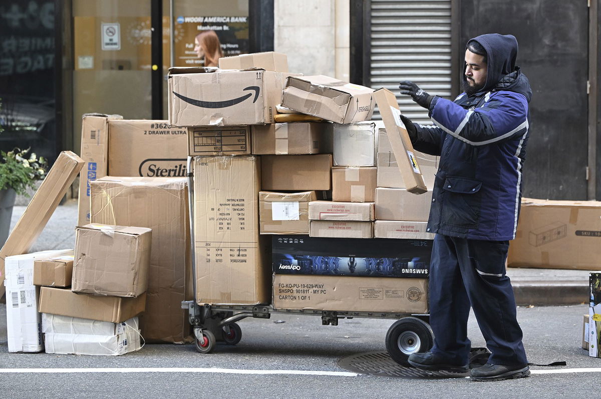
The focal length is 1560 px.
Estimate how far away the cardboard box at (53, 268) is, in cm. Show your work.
Edge pixels: (33, 268), (72, 268)
Physical size ≈ 25.4 cm
Size in pixels = 72 - 33 = 39 px
Depth = focal length × physical size / size in pixels = 1560 × 25.4 / 39 = 1016.0 cm
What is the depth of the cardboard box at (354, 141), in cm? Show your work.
Edge pixels: (354, 123), (354, 167)
Physical size ≈ 27.6 cm
Size in pixels = 167 - 123 = 44 px
Depth = focal length × physical size / size in pixels = 1560 × 27.6 / 44 = 978.5 cm
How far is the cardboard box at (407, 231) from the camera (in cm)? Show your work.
Edge pixels: (373, 232), (433, 234)
Physical size ≈ 37.0 cm
Size in pixels = √((433 - 373)² + (234 - 232)²) = 60 px
Depth = focal length × physical size / size in pixels = 1560 × 37.0 / 60 = 962.0 cm
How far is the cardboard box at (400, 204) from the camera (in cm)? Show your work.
Edge pixels: (374, 203), (430, 206)
Physical size ≈ 35.0 cm
Size in pixels = √((430 - 374)² + (206 - 203)²) = 56 px
Depth = focal length × physical size / size in pixels = 1560 × 35.0 / 56 = 975.0 cm
